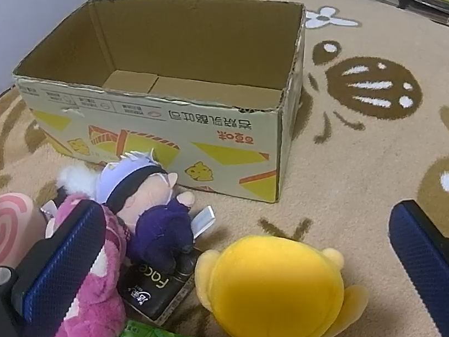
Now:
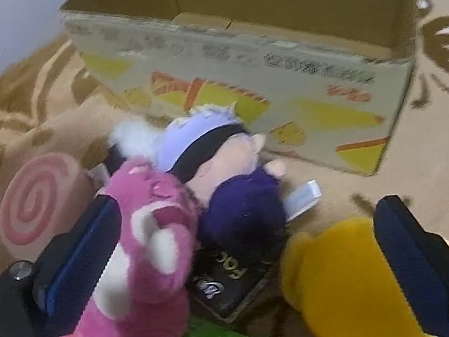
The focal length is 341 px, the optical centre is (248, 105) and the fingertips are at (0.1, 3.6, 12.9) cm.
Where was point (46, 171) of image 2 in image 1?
[8, 207]
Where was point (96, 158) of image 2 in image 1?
[48, 197]
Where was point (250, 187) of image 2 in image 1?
[165, 214]
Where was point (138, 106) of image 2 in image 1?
[80, 153]
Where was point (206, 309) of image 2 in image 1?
[138, 313]
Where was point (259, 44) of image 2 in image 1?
[162, 103]
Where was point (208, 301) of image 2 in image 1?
[140, 307]
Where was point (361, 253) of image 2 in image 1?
[263, 264]
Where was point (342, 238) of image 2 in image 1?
[245, 253]
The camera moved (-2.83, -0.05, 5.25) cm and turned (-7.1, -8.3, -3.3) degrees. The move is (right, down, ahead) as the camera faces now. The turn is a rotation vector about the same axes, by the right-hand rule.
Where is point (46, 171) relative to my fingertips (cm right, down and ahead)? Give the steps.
Match in image 1: (8, 207)
Lens distortion: too large to triangulate
Depth ~ 19.2 cm
Right of the camera ~ -13.2 cm
Down from the camera ~ 4.3 cm
Offset = (right, down, depth) - fingertips = (-13.2, 4.3, 19.2) - (0.1, 3.6, 12.9) = (-13.3, 0.7, 6.3) cm
Is that point where the fingertips would close? no
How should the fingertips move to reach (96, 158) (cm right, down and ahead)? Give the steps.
Match in image 1: (48, 197)
Lens distortion: too large to triangulate
Depth ~ 25.9 cm
Right of the camera ~ -12.5 cm
Down from the camera ~ 4.4 cm
Offset = (right, down, depth) - fingertips = (-12.5, 4.4, 25.9) - (0.1, 3.6, 12.9) = (-12.6, 0.8, 13.0) cm
Is that point where the fingertips would close? no
